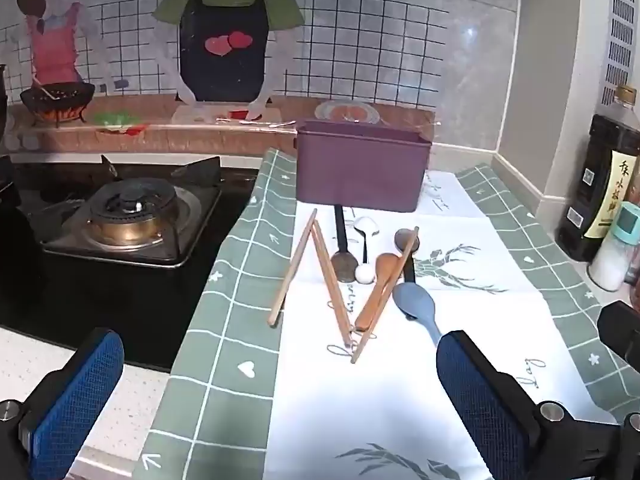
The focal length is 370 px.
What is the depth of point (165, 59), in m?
0.619
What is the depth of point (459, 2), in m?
0.511
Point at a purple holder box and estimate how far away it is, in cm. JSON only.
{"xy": [352, 165], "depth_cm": 49.2}
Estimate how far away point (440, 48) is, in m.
0.560
